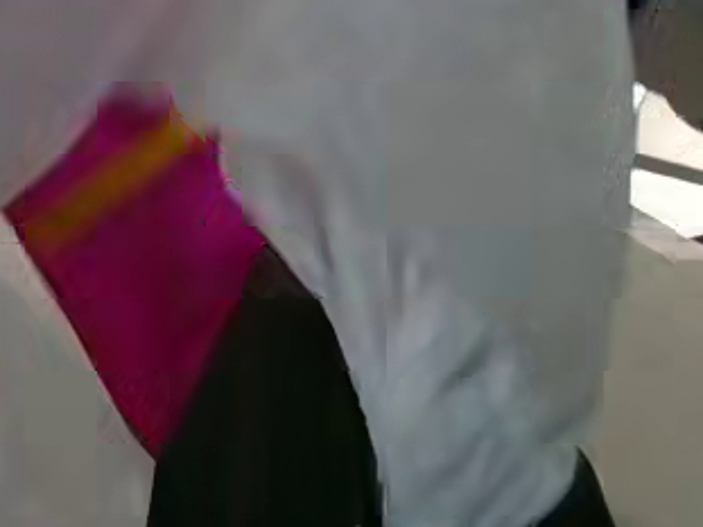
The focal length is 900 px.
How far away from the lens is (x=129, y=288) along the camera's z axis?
0.097 meters

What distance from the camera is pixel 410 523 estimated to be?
6.1 centimetres

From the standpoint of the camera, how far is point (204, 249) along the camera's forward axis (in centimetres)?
9.2

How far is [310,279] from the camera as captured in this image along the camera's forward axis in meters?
0.068

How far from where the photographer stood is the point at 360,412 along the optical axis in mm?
63

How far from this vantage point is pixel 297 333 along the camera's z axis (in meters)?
0.065

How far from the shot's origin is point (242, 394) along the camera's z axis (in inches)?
2.50

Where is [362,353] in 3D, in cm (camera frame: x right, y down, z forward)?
(0.1, 0.6, 6.5)

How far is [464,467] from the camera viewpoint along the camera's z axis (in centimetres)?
6.2

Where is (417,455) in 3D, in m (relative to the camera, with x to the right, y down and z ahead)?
(0.004, 0.013, 0.062)

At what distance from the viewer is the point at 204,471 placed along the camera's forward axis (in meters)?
0.062

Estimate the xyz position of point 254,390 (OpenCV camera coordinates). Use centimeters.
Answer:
(-0.7, 0.9, 6.3)

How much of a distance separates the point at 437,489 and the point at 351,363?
0.034ft
